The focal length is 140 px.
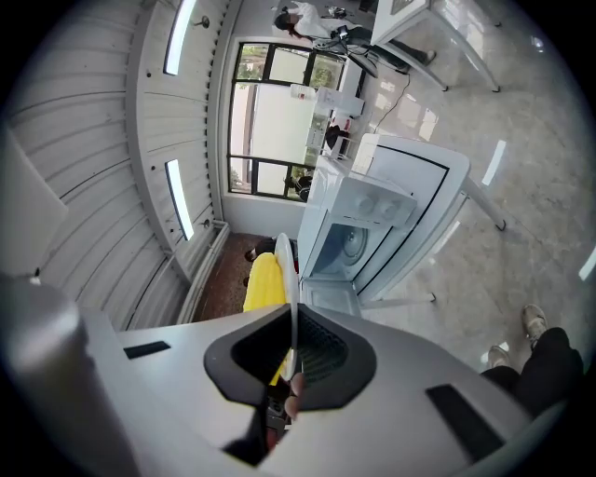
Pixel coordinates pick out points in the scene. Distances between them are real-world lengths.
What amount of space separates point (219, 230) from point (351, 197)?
167.56 inches

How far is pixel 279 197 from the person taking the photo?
3.65 metres

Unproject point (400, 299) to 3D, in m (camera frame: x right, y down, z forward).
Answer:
(0.637, 0.384, 0.713)

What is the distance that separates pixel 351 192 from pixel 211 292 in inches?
128.00

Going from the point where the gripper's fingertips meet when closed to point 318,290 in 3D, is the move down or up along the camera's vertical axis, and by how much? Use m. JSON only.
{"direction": "down", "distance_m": 0.160}

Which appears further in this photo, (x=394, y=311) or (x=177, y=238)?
(x=177, y=238)

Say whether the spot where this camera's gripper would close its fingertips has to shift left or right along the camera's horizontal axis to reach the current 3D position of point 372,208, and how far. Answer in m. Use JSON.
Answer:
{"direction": "right", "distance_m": 0.186}

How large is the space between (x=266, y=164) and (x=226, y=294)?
10.119 feet

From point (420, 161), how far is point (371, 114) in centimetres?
231.0

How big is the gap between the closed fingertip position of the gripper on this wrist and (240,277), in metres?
3.33

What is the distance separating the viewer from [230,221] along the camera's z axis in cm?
380.9

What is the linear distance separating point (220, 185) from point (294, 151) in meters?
2.01

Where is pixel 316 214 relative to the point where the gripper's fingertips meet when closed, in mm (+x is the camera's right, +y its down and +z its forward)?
(69, -128, 357)

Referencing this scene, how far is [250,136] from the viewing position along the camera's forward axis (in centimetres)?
271.3

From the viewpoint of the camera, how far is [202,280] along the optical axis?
249.1 cm

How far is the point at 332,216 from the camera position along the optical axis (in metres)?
0.38

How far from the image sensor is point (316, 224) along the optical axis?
452 millimetres

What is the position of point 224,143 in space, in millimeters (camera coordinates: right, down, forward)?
(-1636, -2105, 2632)

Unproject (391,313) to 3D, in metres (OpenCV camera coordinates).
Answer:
(0.903, 0.733, 1.110)

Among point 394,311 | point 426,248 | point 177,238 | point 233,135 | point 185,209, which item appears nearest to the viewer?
point 426,248

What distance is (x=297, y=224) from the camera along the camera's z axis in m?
3.92

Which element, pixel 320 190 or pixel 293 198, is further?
pixel 293 198

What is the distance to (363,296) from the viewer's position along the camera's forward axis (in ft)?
1.76

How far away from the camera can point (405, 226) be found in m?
0.37

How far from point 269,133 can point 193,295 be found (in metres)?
3.65

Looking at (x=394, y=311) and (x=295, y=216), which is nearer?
(x=394, y=311)

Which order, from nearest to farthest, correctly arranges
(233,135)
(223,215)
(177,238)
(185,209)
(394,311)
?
(394,311)
(185,209)
(177,238)
(233,135)
(223,215)
